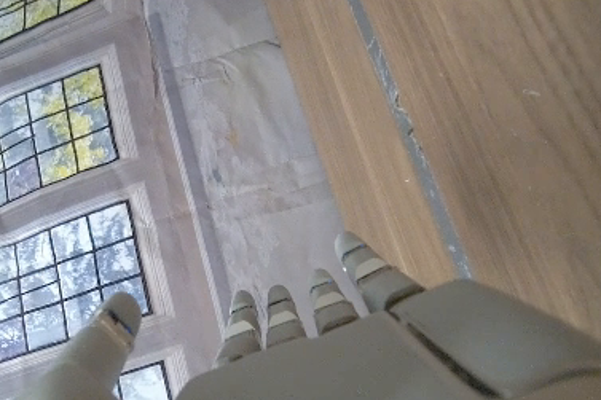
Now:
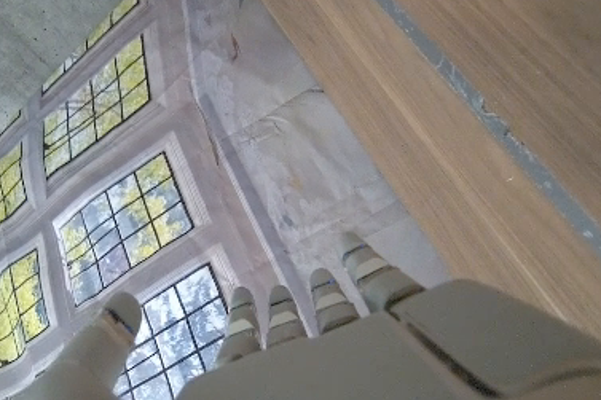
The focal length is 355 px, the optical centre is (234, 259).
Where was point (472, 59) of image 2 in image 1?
[395, 46]
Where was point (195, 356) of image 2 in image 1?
[96, 292]
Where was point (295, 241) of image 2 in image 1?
[220, 198]
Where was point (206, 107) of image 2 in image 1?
[155, 28]
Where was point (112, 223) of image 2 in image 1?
[28, 132]
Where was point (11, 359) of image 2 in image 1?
out of view
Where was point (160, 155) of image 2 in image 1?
[94, 68]
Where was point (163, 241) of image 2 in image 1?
[82, 165]
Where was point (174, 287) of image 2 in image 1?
[86, 218]
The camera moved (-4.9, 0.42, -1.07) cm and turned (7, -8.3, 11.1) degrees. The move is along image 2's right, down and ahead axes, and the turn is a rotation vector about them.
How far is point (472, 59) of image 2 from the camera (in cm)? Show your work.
Match in image 1: (395, 46)
Lens distortion: small, but non-square pixels can throw off triangulation
Depth ≈ 25.0 cm
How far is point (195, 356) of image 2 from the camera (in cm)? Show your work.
Match in image 1: (96, 292)
Lens distortion: small, but non-square pixels can throw off triangulation
Depth ≈ 55.4 cm
